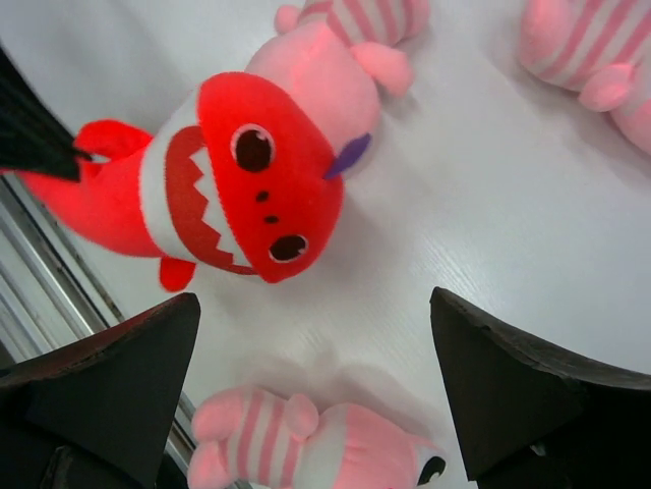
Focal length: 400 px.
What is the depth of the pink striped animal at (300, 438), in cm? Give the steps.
Actual span ≈ 17.8 cm
Opposite edges: (196, 438), (421, 438)
Span in pixels = 421 − 196 = 225 px
Distance = focal length × actual span ÷ span in pixels = 400 × 17.8 ÷ 225 = 31.6 cm
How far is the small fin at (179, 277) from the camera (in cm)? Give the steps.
Actual span ≈ 2.3 cm
Opposite edges: (159, 272), (191, 280)
Span in pixels = √((191 − 159)² + (280 − 272)²) = 33 px
Distance = focal length × actual span ÷ span in pixels = 400 × 2.3 ÷ 33 = 27.9 cm
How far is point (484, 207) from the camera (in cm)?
34.9
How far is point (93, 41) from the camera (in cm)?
39.4
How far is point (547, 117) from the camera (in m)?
0.340
